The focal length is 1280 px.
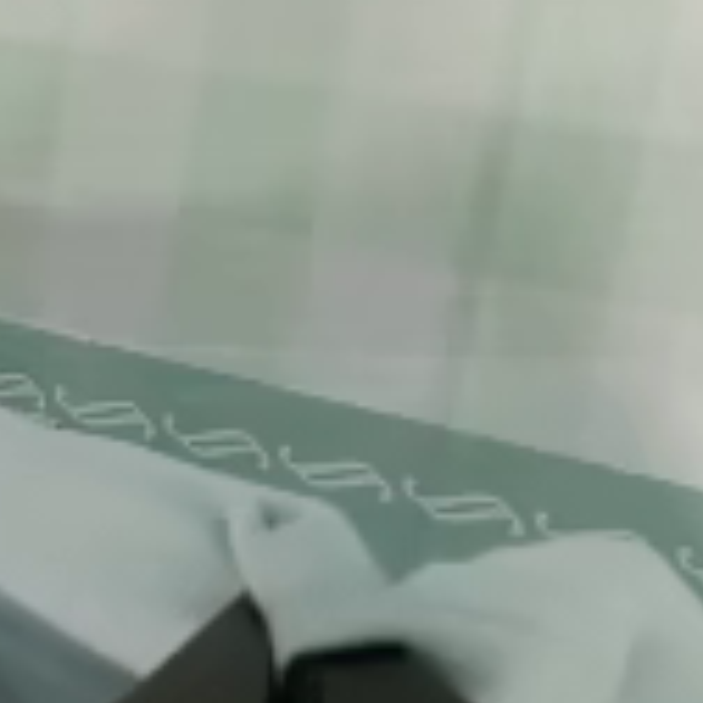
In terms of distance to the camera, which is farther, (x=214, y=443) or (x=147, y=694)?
(x=214, y=443)

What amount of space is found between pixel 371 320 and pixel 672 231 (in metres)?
0.079

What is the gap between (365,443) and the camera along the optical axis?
0.339m

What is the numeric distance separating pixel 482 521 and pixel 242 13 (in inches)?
5.85

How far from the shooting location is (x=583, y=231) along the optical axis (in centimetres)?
31.8

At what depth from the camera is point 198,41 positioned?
346 millimetres

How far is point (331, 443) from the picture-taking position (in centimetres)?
34.2

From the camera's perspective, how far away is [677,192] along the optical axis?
0.310 m

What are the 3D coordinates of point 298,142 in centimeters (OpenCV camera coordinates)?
(-1.4, -5.6, 34.0)

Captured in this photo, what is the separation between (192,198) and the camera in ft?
1.151

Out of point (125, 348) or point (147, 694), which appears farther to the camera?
point (125, 348)

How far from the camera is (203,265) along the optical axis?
352 mm

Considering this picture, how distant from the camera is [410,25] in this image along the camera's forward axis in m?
0.328

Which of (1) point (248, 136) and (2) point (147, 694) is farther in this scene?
(1) point (248, 136)

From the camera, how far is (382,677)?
0.151 m

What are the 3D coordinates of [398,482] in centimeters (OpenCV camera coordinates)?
(1.2, 3.4, 33.7)

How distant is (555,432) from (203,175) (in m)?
0.117

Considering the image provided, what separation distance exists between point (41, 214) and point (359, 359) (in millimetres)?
104

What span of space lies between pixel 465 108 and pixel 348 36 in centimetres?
3.7

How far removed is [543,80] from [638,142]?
28 mm

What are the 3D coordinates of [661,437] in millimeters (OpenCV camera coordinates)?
(75, 21, 317)
